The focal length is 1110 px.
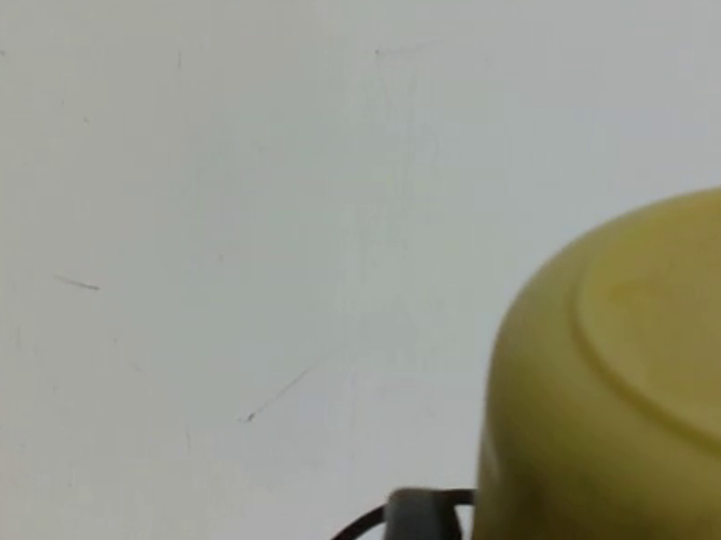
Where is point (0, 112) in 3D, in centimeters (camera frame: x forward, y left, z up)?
(67.4, 21.6, 9.4)

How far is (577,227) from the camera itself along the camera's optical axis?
70.5 centimetres

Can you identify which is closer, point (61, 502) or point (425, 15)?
point (425, 15)

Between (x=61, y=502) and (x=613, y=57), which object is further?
(x=61, y=502)

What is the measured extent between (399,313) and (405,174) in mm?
101

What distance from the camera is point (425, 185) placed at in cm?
69.1

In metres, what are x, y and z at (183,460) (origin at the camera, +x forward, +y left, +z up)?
(0.803, 0.128, -0.138)

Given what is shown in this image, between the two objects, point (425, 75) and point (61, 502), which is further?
point (61, 502)

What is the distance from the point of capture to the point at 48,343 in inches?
29.62

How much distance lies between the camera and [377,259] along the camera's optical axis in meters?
0.72

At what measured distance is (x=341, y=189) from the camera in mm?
693

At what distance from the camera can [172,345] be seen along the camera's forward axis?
753 mm

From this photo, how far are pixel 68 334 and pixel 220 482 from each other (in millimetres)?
161

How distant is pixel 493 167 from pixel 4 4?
11.82 inches

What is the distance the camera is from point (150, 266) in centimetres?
72.3

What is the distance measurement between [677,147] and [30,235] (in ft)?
1.34

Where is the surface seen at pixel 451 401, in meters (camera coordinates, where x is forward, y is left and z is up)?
(0.771, -0.063, -0.092)

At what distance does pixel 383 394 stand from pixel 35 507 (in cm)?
27.8

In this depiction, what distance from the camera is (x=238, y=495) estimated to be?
0.82 m

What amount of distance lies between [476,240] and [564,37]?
139 millimetres

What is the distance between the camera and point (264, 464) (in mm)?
804
